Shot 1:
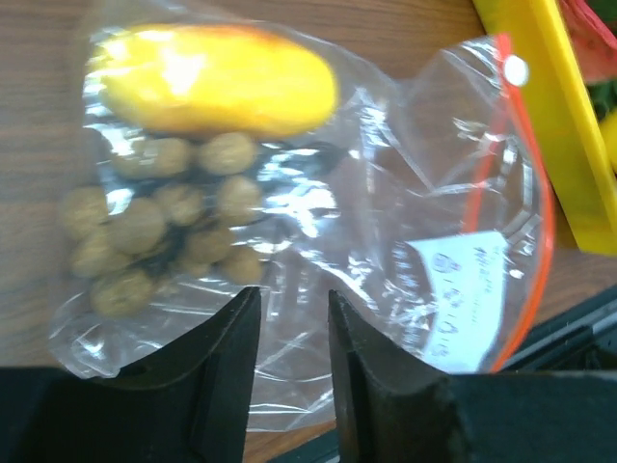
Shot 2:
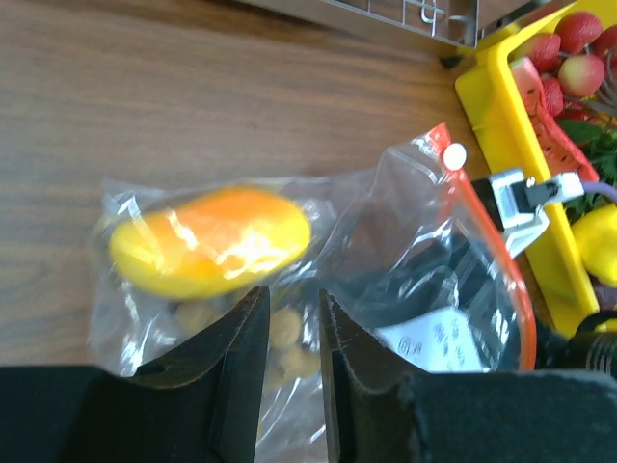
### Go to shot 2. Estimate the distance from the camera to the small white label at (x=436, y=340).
23.4 cm

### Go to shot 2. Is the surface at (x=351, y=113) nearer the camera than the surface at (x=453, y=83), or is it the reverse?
the surface at (x=351, y=113)

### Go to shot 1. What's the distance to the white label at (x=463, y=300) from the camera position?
19.6 cm

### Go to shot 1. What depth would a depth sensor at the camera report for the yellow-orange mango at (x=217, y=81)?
16.4 cm

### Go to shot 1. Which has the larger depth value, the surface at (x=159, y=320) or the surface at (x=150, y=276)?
the surface at (x=159, y=320)

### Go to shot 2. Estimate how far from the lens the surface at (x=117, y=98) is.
23.2 cm

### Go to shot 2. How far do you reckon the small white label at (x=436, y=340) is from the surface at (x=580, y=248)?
24.3 cm

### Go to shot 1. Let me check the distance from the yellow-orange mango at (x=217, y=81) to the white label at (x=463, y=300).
16.1 cm

